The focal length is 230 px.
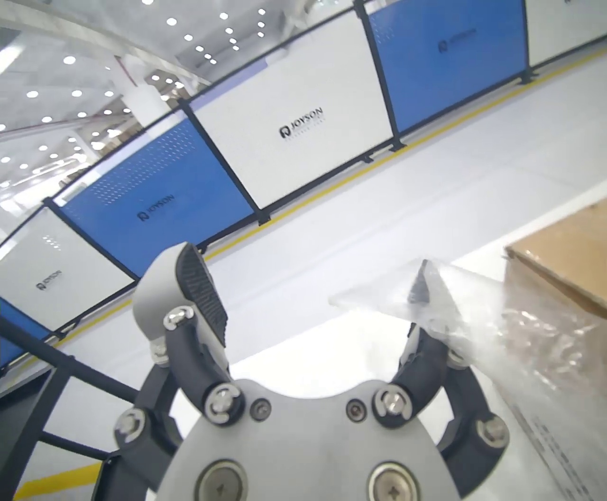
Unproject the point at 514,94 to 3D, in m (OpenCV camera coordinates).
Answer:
(2.030, -1.550, 2.043)

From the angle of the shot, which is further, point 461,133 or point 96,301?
point 96,301

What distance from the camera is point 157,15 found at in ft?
11.791

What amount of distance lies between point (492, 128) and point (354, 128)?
113.3 centimetres

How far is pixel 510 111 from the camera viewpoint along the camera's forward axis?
1836 millimetres

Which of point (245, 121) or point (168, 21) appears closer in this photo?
point (245, 121)

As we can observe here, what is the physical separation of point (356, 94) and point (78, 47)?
15.572 ft

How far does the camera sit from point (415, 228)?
1.328 m

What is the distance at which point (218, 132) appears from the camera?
6.098ft

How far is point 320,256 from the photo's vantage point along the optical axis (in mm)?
1521

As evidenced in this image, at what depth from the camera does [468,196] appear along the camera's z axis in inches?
52.08

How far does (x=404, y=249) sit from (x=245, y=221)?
1636mm

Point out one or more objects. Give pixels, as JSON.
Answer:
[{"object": "box", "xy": [565, 265]}]

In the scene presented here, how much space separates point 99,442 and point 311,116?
264.8 centimetres

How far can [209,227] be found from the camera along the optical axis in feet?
7.524

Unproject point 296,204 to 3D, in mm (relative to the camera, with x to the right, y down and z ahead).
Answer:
(-125, -462, 2278)

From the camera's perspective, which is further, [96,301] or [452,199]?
[96,301]

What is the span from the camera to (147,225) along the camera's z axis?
214.2 cm
